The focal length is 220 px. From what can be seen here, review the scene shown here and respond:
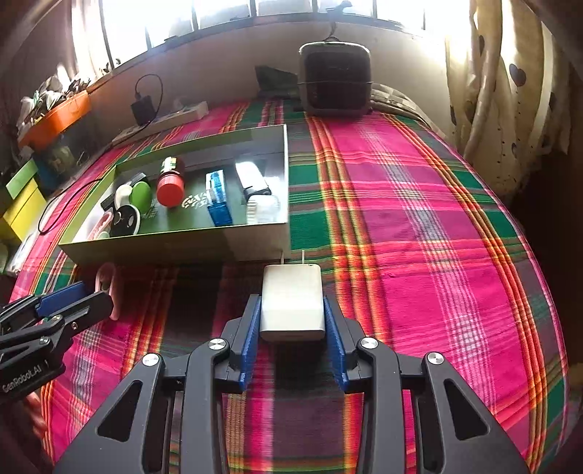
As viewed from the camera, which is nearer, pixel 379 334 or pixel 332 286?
pixel 379 334

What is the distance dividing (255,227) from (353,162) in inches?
6.09

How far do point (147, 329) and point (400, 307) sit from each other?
16.6cm

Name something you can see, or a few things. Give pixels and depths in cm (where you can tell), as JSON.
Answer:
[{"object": "patterned curtain", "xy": [503, 120]}, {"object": "bed cover", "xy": [419, 204], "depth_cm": 17.6}]

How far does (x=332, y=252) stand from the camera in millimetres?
151

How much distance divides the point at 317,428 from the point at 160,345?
0.348 ft

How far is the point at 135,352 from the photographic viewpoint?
11.2 cm

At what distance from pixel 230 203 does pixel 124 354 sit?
152 mm

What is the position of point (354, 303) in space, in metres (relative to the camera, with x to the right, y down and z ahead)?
(0.038, 0.035, 0.127)

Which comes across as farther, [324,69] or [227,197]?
[324,69]

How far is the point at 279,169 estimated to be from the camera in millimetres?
217

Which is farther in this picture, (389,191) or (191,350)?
(389,191)

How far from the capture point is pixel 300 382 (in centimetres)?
10.1

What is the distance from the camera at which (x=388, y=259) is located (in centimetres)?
14.3

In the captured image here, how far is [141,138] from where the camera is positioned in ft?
1.284

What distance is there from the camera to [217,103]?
0.456m

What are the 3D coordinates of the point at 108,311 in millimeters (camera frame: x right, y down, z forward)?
(-130, 48, 116)

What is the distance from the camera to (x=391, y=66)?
364 mm
